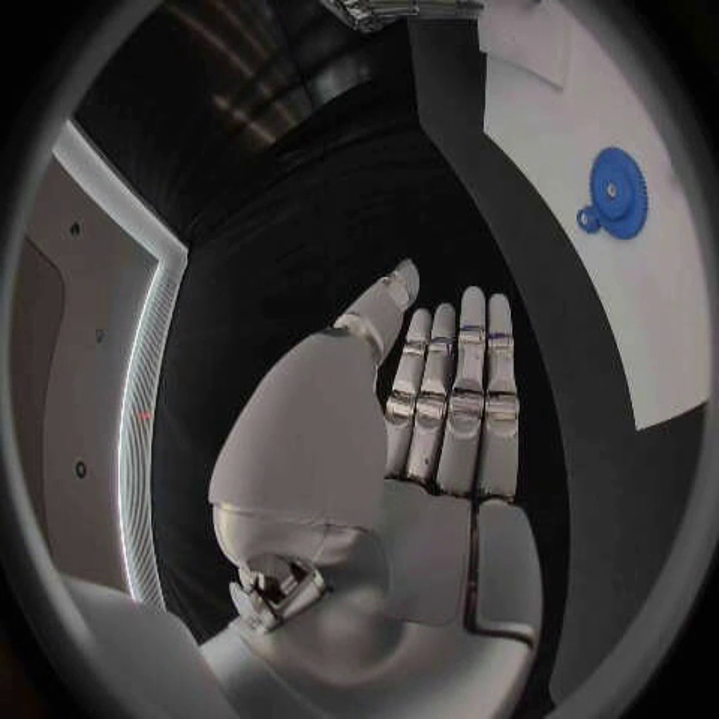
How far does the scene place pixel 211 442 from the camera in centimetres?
75.8

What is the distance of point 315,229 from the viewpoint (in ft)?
2.848

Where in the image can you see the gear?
(617, 186)

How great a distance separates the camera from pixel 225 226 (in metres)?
1.148

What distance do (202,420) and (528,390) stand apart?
126.0cm

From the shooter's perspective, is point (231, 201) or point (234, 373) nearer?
point (234, 373)

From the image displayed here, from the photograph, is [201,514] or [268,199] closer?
[201,514]

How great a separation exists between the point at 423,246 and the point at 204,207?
62.92 inches

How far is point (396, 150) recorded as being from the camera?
2.857 feet

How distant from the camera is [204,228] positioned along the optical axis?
1.222m

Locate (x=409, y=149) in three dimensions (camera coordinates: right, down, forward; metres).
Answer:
(0.244, -0.897, 0.852)

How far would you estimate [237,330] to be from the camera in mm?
860

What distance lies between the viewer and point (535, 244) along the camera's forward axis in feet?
0.728

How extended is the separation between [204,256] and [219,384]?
896 mm

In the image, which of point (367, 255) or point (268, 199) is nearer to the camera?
point (367, 255)

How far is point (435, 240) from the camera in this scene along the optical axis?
0.694 meters

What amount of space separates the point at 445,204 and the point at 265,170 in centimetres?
116.8

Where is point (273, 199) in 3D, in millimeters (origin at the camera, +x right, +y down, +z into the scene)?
(-551, -786, 1039)
